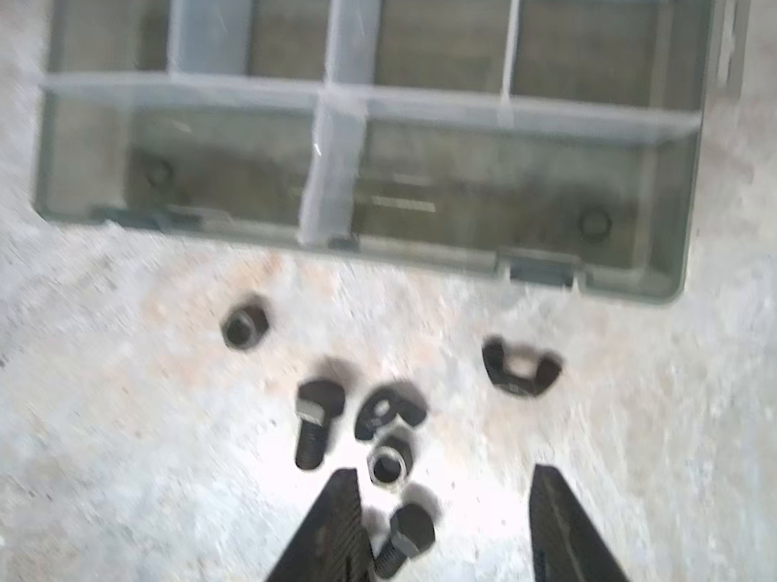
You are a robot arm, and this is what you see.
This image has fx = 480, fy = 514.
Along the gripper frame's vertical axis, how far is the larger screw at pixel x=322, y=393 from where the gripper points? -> down 9.6 cm
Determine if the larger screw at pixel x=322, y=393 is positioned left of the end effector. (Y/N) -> Y
